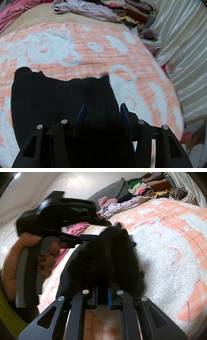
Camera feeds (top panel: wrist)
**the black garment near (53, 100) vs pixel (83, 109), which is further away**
the black garment near (53, 100)

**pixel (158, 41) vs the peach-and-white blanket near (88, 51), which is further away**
pixel (158, 41)

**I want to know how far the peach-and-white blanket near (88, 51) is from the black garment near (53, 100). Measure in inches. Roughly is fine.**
8 inches

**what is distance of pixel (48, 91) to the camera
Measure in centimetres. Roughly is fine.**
15 centimetres

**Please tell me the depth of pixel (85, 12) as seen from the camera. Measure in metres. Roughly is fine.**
0.46 metres

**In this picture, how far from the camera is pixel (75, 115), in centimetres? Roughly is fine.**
9 centimetres

